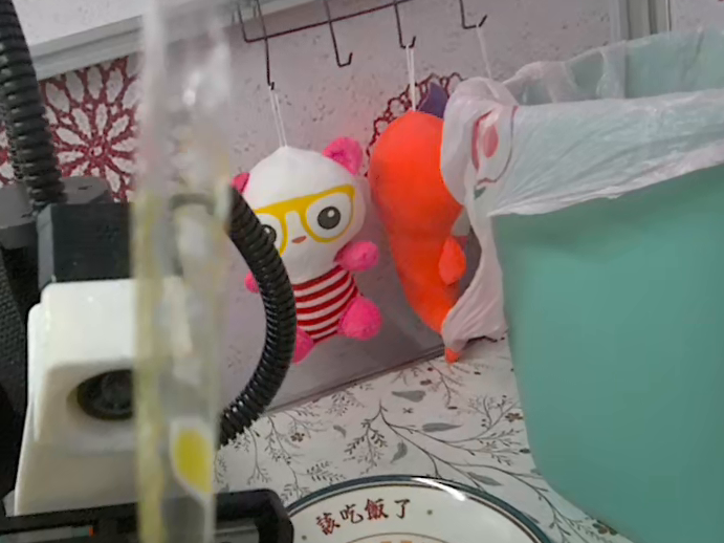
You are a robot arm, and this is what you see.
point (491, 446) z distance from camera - 61.4 cm.
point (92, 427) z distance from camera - 13.3 cm.
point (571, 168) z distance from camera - 39.8 cm.
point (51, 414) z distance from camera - 12.6 cm.
